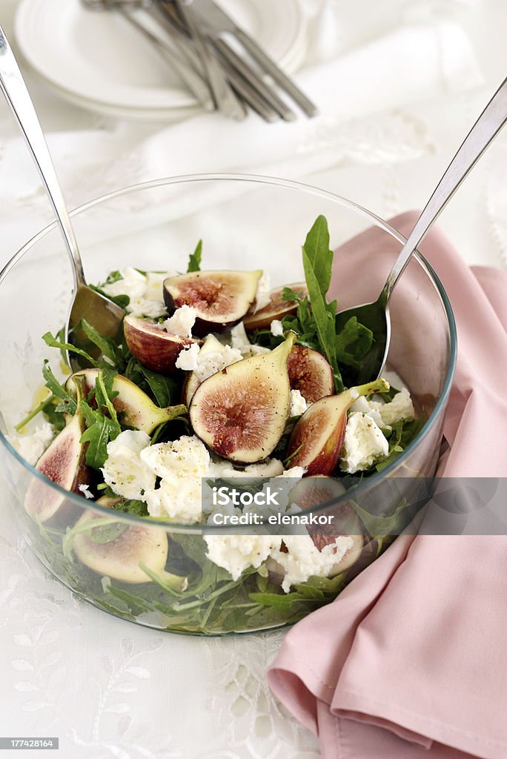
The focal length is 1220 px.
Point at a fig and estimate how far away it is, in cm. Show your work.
Pixel: (244, 406)
Edge pixels: (214, 450), (294, 333)
Size in pixels = √((294 − 214)² + (450 − 333)²) = 142 px
Real size ≈ 6.3 cm
Depth = focal length × real size ÷ size in pixels = 1220 × 6.3 ÷ 142 = 54.1 cm
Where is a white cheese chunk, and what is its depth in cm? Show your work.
Pixel: (308, 558)
Edge pixels: (280, 565), (353, 544)
Size in pixels = √((353 − 280)² + (565 − 544)²) = 76 px
Real size ≈ 3.0 cm
Depth = focal length × real size ÷ size in pixels = 1220 × 3.0 ÷ 76 = 48.2 cm
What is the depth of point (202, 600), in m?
0.491
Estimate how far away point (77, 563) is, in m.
0.499
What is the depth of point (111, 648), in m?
0.509
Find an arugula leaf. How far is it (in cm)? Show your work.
Pixel: (322, 319)
Edge pixels: (305, 250), (341, 390)
Size in pixels = √((341 − 305)² + (390 − 250)²) = 145 px
Real size ≈ 6.8 cm
Depth = focal length × real size ÷ size in pixels = 1220 × 6.8 ÷ 145 = 57.2 cm
